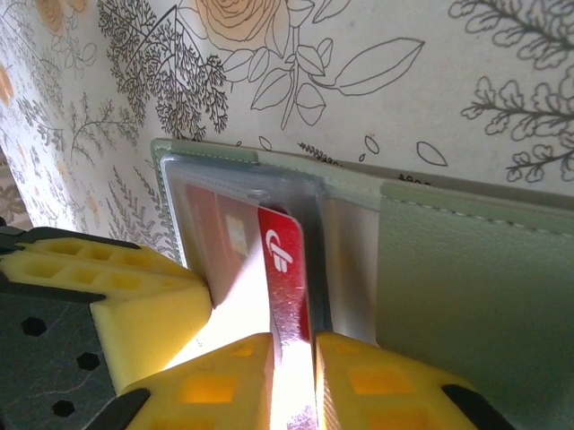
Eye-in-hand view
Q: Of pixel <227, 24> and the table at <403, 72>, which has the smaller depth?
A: Of the table at <403, 72> and pixel <227, 24>, the one nearer the lens is the table at <403, 72>.
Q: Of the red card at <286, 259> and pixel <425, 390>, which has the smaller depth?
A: Of pixel <425, 390> and the red card at <286, 259>, the one nearer the lens is pixel <425, 390>.
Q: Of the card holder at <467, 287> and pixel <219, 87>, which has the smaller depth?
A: Of pixel <219, 87> and the card holder at <467, 287>, the one nearer the lens is the card holder at <467, 287>.
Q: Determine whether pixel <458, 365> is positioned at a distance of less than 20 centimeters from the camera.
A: Yes.
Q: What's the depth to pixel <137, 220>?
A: The distance between the lens and pixel <137, 220> is 19.5 centimeters.
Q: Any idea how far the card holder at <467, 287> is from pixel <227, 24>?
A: The estimated distance from pixel <227, 24> to the card holder at <467, 287> is 8.7 centimeters.
